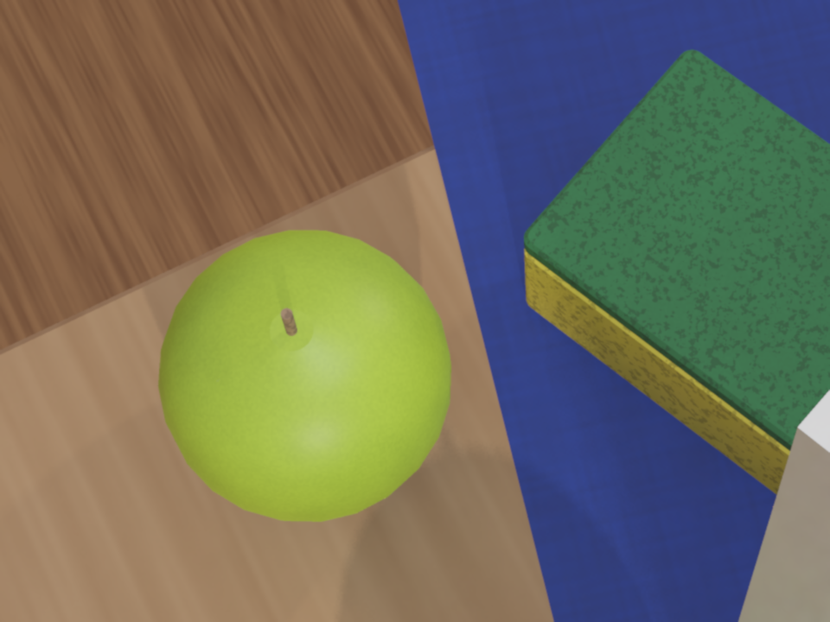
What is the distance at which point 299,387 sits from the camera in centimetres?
50.8

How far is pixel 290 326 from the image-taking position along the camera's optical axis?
1.655 ft

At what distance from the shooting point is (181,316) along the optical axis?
1.724 ft

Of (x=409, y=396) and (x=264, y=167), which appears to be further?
(x=264, y=167)

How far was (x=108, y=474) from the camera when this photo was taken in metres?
0.564

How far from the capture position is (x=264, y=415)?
1.669 ft

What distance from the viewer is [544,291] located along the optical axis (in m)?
0.553

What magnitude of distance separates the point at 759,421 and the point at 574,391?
0.059 m

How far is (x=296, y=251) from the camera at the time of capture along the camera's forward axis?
522 millimetres

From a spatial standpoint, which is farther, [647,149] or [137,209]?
[137,209]

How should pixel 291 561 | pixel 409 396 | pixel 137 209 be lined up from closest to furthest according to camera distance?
1. pixel 409 396
2. pixel 291 561
3. pixel 137 209

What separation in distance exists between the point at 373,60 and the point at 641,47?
3.072ft

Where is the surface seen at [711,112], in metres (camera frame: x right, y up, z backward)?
(0.066, 0.044, -0.543)

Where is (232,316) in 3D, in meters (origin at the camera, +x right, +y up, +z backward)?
(-0.039, -0.001, -0.514)

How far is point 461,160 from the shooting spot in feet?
1.925

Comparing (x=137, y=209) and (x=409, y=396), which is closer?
(x=409, y=396)

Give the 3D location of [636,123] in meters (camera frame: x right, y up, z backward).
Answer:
(0.050, 0.042, -0.543)

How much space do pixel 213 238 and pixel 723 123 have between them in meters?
0.965

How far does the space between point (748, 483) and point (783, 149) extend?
77 millimetres

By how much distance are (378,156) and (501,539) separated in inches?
37.73

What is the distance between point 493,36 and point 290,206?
0.899 m

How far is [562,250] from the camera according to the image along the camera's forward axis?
53.3 cm

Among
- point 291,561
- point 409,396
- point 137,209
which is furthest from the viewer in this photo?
point 137,209
